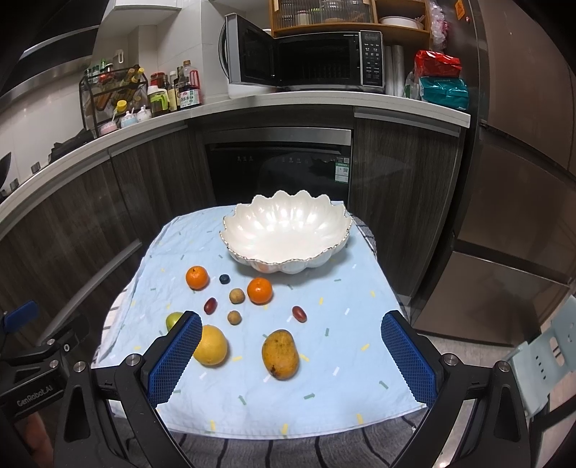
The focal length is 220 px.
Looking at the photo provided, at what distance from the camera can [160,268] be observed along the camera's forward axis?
17.99 inches

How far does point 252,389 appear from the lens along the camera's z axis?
0.835 ft

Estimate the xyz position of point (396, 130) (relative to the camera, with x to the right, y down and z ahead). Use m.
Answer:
(0.291, -0.326, 0.507)

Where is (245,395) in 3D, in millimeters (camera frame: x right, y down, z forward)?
(-62, 199, 247)

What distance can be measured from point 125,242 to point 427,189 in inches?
39.27

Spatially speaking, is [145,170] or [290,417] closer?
[290,417]

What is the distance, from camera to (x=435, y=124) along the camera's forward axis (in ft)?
1.441

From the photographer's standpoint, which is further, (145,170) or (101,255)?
(145,170)

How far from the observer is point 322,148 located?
636 millimetres

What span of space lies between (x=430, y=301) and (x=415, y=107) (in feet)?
2.002

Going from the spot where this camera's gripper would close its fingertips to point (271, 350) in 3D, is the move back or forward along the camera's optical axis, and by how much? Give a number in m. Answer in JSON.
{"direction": "forward", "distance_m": 0.146}

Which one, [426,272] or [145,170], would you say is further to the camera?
[426,272]

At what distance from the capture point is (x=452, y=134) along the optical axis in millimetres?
431

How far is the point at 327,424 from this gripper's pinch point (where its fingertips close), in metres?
0.206

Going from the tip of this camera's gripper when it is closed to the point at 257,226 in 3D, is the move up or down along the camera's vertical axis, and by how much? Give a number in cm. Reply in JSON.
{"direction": "up", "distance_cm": 8.8}

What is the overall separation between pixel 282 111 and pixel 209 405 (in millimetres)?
748

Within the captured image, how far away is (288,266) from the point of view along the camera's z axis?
0.374 m

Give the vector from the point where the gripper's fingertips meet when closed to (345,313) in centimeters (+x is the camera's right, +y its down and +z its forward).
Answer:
(8.8, 7.2, 22.2)

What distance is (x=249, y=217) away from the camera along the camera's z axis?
0.544 m

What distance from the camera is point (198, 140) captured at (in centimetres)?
78.9

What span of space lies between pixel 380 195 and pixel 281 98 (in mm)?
425

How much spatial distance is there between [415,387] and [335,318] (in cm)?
28.6

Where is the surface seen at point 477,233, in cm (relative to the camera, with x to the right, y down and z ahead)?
(51.4, -4.1, 45.6)

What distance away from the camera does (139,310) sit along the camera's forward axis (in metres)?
0.361

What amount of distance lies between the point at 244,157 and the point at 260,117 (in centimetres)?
17.2

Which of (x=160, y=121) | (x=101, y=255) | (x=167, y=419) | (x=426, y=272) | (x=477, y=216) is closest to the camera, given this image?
(x=167, y=419)

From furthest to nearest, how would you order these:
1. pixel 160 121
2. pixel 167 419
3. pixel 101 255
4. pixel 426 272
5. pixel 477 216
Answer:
pixel 426 272 → pixel 160 121 → pixel 101 255 → pixel 477 216 → pixel 167 419
